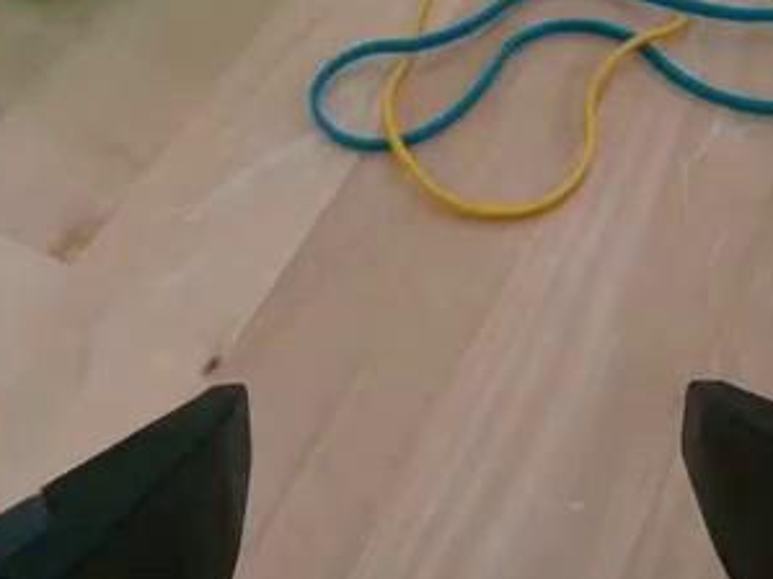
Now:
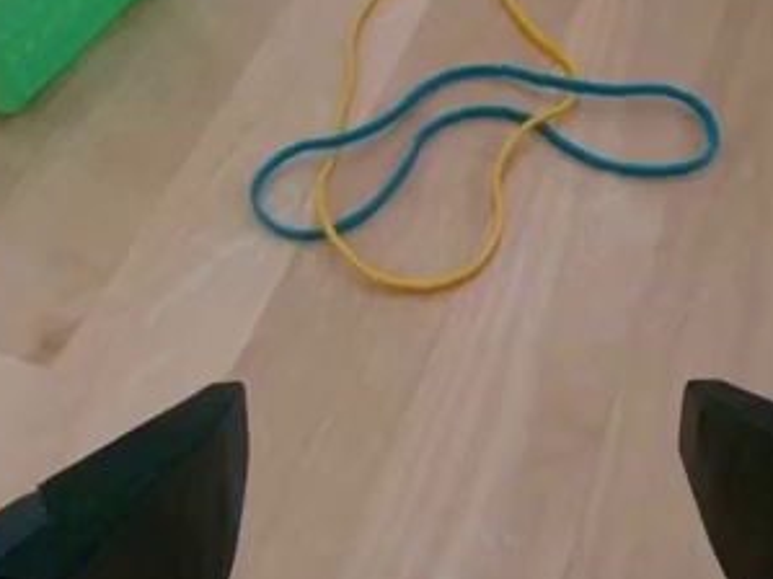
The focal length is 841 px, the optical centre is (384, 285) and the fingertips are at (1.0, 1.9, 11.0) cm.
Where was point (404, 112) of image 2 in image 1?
[490, 19]
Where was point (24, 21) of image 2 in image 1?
out of view
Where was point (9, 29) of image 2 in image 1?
out of view
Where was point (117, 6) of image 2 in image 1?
out of view
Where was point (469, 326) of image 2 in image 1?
[546, 262]
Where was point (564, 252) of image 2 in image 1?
[662, 189]
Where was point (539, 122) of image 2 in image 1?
[642, 43]
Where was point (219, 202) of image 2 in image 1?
[275, 101]
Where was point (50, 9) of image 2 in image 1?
out of view
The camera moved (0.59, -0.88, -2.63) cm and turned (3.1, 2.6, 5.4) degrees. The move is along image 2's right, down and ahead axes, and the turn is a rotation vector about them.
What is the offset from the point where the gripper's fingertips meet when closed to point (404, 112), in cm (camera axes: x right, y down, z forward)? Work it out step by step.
Same point in image 1: (490, 19)
Lens distortion: small
With the camera's turn undone = (490, 19) rotated by (-3.1, -2.6, -5.4) degrees = (427, 62)
Disparity in y = 62 - 112 = -50 px
Pixels from centre = 62 - 285 = -223 px
Depth = (focal length · move down - pixels from centre · move ahead) / disparity = (841 · (-0.88) - (-223) · (-2.63)) / (-50) = (-740.08 - 586.49) / (-50) = -1326.57 / (-50) = 26.5 cm
Right of the camera = (x - centre x) · depth / focal length = (404 - 384) · 26.5 / 841 = 0.6 cm
Down from the camera = (y - centre y) · depth / focal length = (112 - 285) · 26.5 / 841 = -5.5 cm
From the fingertips = (right, down, depth) - fingertips = (0.6, -5.5, 26.5) - (1.0, 1.9, 11.0) = (-0.4, -7.4, 15.5) cm
If I closed now, would that point be between the fingertips? no
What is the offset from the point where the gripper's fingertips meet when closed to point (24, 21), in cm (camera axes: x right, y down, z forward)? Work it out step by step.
Same point in image 1: out of view, so can't triangulate
Depth by eye ≈ 24.9 cm
Right of the camera ≈ -10.8 cm
Down from the camera ≈ -7.9 cm
From the fingertips = (right, down, depth) - fingertips = (-10.8, -7.9, 24.9) - (1.0, 1.9, 11.0) = (-11.8, -9.8, 13.9) cm
If I closed now, would that point be between the fingertips? no
